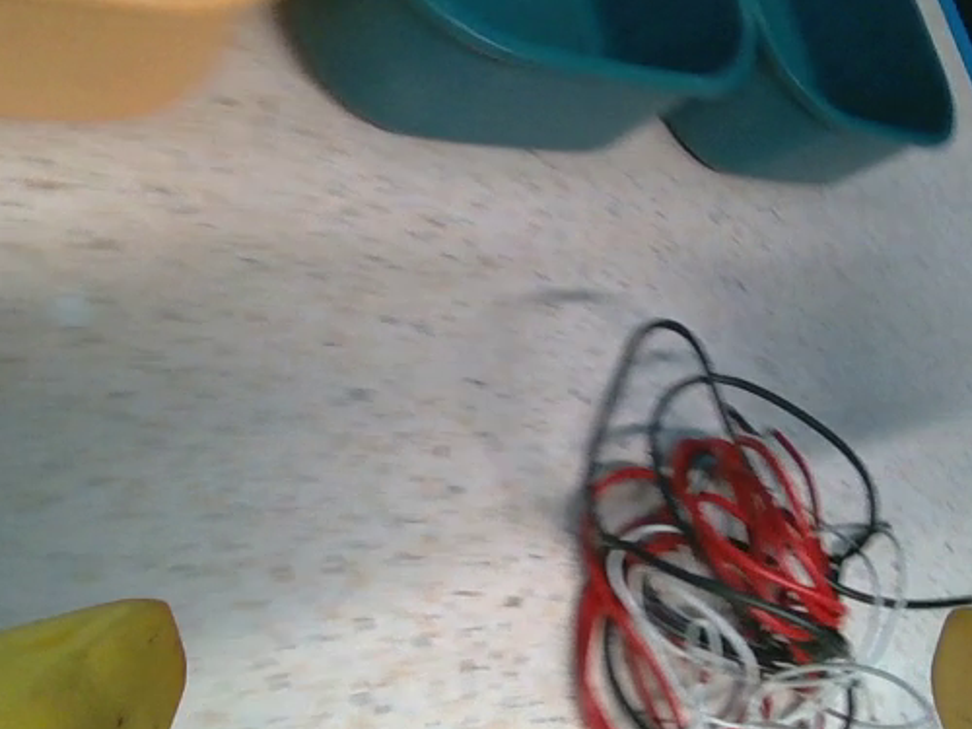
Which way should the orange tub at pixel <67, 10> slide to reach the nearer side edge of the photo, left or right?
left
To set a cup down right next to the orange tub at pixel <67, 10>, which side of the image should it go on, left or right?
left
